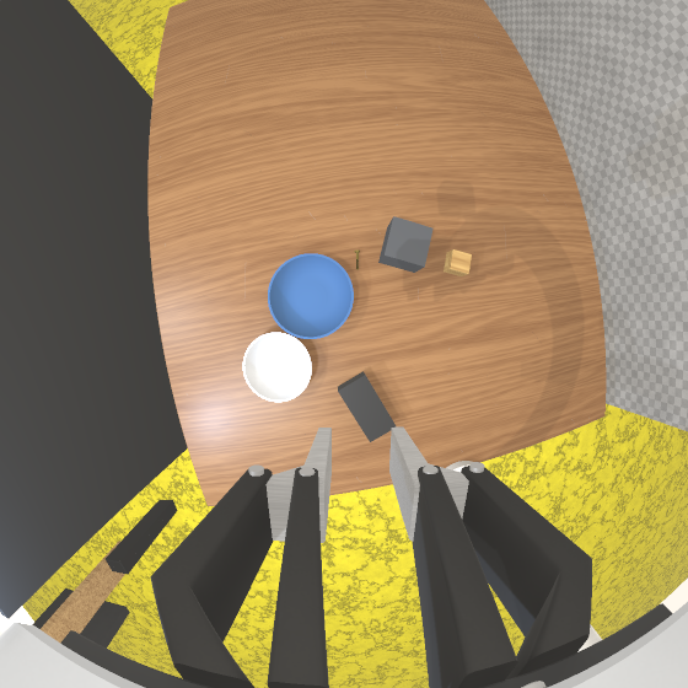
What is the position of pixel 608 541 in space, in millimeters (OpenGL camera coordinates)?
(1953, -1454, -1443)

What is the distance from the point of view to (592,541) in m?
1.431

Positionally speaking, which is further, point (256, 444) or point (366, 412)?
point (256, 444)

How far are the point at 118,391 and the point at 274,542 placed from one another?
3.944ft

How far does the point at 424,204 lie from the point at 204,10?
2.225ft

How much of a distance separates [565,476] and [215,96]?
2095 millimetres

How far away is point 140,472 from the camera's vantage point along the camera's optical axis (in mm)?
545

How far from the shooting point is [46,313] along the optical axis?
35.8cm

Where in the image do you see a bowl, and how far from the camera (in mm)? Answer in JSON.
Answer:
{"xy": [277, 366], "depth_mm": 430}

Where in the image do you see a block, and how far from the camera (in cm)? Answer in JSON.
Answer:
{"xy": [366, 407], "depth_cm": 41.2}

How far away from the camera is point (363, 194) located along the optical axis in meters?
0.418

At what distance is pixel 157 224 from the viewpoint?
411 millimetres

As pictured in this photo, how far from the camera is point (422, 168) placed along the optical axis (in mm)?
417

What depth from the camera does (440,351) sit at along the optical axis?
1.439 ft

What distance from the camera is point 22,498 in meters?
0.237

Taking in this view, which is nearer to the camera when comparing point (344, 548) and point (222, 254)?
point (222, 254)

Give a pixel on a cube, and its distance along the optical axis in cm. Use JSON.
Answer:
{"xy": [406, 245], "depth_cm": 37.4}

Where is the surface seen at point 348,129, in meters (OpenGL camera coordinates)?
(0.007, 0.326, -0.409)

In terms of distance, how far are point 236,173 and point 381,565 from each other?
68.43 inches
